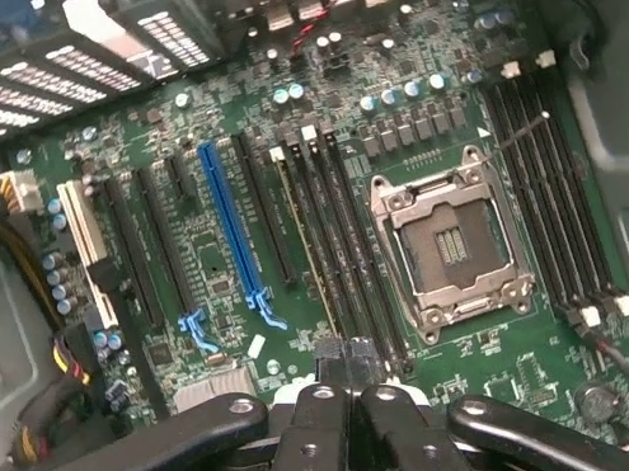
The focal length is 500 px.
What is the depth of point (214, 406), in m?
0.099
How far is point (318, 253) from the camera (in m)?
0.293
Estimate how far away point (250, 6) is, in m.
0.266
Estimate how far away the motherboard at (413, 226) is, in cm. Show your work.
True span ~ 30.9 cm
Endpoints: (90, 330), (591, 169)
Apparent span = sqrt((591 - 90)**2 + (330 - 169)**2) = 526 px
Distance = focal length * true span / apparent span = 500 * 30.9 / 526 = 29.4 cm
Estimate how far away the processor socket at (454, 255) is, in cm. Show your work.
True span ~ 8.4 cm
Endpoints: (428, 176), (475, 315)
Apparent span = sqrt((475 - 428)**2 + (315 - 176)**2) = 147 px
Distance = focal length * true span / apparent span = 500 * 8.4 / 147 = 28.6 cm
